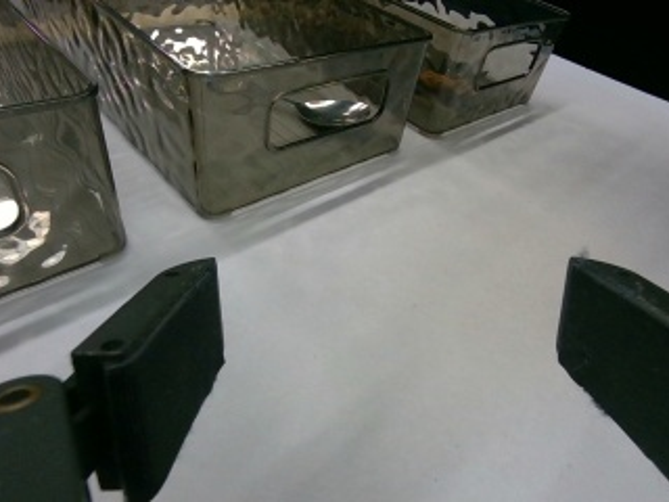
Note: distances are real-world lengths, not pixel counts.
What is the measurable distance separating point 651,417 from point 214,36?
17.18 inches

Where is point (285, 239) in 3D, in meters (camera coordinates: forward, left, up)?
(0.232, 0.025, 0.006)

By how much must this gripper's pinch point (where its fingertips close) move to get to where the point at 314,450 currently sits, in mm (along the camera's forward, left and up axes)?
(43, 22, -61)

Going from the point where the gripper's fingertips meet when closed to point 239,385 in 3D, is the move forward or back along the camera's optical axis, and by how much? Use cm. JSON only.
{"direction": "forward", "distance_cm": 5.7}

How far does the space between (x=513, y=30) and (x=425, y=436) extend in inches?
11.17

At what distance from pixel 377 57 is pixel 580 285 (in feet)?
0.616

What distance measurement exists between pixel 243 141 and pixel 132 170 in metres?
0.082

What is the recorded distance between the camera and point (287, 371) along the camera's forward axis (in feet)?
0.581

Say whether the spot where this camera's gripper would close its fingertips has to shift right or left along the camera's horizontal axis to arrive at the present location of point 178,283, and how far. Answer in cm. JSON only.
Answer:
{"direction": "left", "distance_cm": 4.4}

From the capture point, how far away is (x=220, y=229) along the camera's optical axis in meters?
0.231

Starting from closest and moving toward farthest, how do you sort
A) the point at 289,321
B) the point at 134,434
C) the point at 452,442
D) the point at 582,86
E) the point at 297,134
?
1. the point at 134,434
2. the point at 452,442
3. the point at 289,321
4. the point at 297,134
5. the point at 582,86

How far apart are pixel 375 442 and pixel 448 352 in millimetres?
53

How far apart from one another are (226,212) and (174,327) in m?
0.170

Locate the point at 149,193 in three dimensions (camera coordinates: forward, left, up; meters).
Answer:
(0.244, 0.097, 0.030)

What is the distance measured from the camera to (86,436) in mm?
63

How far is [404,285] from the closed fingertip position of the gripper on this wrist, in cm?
10.8

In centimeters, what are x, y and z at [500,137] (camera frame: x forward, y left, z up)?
(35.1, -13.1, 9.0)

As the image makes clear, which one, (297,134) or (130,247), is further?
(297,134)

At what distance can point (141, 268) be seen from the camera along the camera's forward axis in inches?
8.11

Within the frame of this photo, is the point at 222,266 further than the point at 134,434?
Yes

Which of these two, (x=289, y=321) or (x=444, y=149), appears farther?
(x=444, y=149)

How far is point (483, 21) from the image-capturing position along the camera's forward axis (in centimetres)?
41.5

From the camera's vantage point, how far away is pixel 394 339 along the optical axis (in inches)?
7.65

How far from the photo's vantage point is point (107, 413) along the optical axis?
64mm

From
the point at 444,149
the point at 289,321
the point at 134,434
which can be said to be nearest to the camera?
the point at 134,434

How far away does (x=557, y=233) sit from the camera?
267mm

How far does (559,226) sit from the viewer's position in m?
0.272
